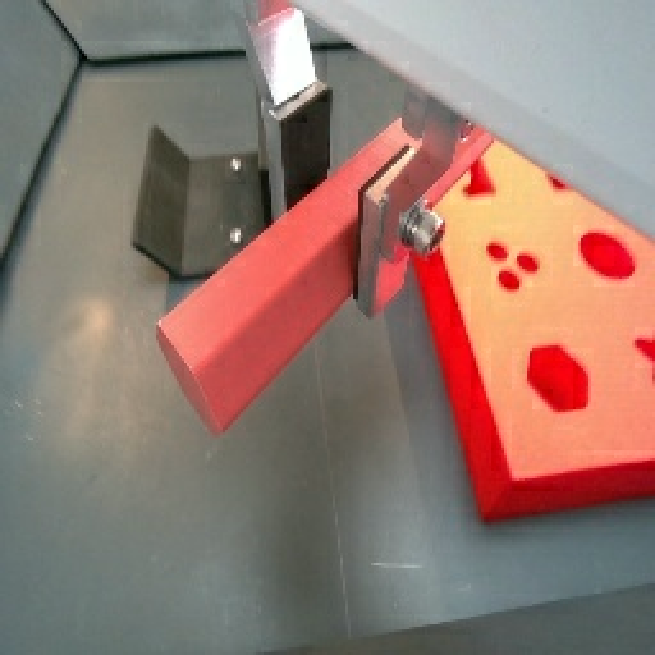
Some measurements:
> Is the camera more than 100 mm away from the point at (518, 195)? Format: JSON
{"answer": true}
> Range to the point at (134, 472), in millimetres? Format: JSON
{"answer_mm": 249}
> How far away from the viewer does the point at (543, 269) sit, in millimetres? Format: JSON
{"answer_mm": 263}
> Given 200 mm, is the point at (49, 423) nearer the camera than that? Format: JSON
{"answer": false}
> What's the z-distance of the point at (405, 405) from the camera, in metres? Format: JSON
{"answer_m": 0.272}
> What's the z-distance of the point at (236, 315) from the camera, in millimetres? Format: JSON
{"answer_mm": 121}
